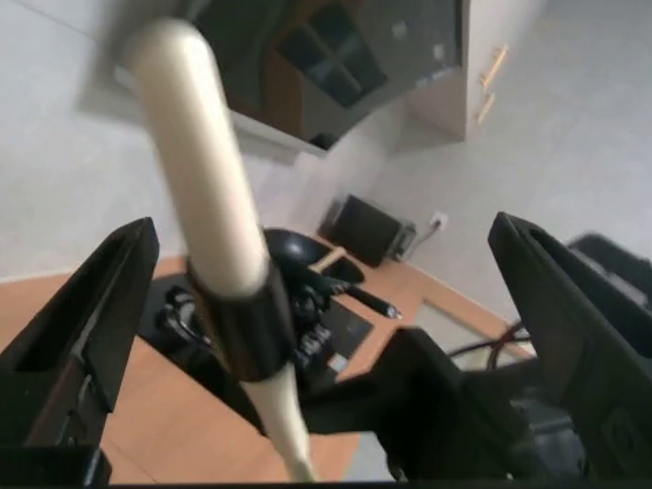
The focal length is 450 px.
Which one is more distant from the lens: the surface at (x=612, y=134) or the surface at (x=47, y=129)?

The surface at (x=612, y=134)

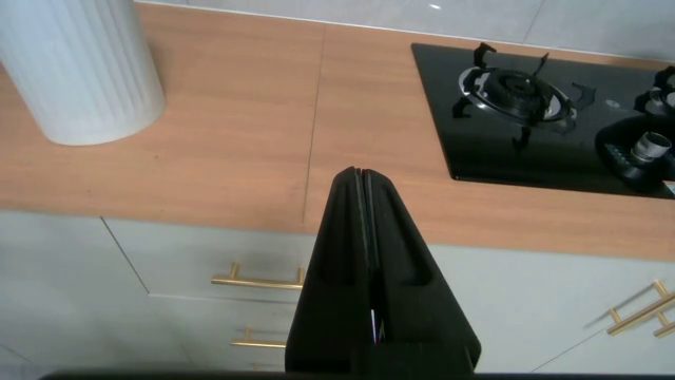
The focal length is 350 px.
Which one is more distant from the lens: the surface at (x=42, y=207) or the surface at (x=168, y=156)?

The surface at (x=168, y=156)

